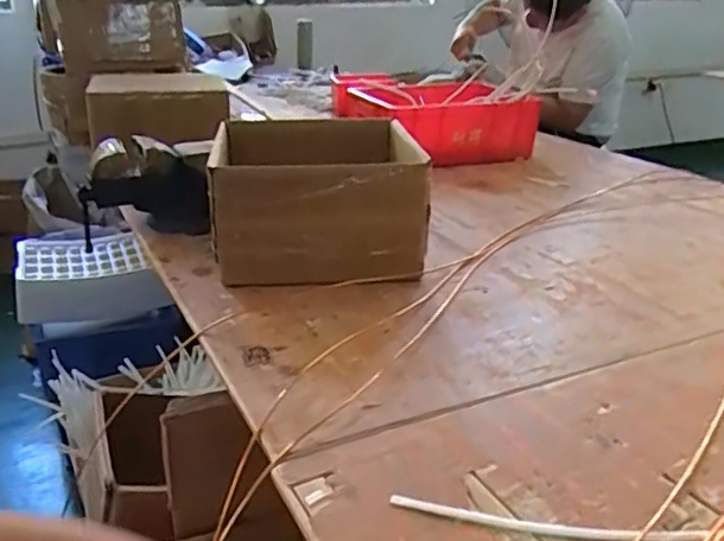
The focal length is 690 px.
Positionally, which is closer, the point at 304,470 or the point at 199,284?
the point at 304,470

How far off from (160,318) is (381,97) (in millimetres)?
822

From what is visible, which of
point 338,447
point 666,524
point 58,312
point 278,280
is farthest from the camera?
point 58,312

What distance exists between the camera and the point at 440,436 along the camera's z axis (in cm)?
69.5

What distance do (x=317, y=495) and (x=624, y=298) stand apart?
2.033 feet

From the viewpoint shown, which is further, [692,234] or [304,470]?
[692,234]

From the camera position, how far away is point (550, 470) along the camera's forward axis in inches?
25.74

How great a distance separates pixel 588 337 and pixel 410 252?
27.8 cm

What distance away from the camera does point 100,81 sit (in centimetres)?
146.2

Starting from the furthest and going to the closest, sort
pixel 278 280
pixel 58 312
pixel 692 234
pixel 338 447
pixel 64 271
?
pixel 64 271 > pixel 58 312 > pixel 692 234 > pixel 278 280 > pixel 338 447

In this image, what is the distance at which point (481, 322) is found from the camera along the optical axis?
0.947 meters

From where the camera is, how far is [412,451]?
0.670 metres

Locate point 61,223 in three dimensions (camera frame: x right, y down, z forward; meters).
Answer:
(-1.060, -0.165, 2.404)

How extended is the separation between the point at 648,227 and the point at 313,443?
2.892ft

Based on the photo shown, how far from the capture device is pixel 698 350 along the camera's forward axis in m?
0.892

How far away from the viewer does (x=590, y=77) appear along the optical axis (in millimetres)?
2280

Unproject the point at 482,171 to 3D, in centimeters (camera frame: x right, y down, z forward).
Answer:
(29.2, -24.0, 170.3)

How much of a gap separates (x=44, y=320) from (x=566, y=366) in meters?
1.359

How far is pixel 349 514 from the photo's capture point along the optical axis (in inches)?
23.60

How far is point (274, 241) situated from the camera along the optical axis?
37.67 inches

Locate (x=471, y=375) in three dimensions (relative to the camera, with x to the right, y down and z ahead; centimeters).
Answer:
(12.9, 12.4, 81.7)

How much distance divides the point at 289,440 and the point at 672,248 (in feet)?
2.731
